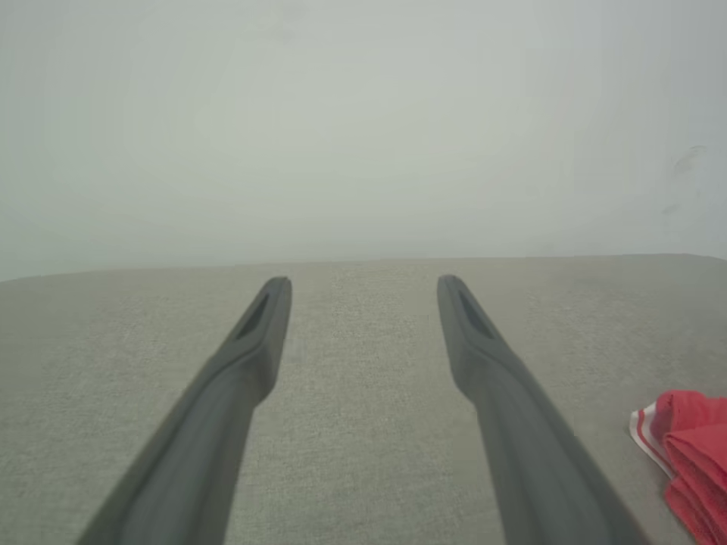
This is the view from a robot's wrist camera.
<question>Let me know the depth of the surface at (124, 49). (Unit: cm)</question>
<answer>I'd estimate 46.4 cm.</answer>
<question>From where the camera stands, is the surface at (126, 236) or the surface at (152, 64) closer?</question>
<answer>Closer: the surface at (152, 64)</answer>
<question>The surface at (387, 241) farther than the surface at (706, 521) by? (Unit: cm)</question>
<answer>Around 45.1 cm, I think.</answer>
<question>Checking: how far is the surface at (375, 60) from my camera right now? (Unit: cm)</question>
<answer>Around 50.9 cm.</answer>
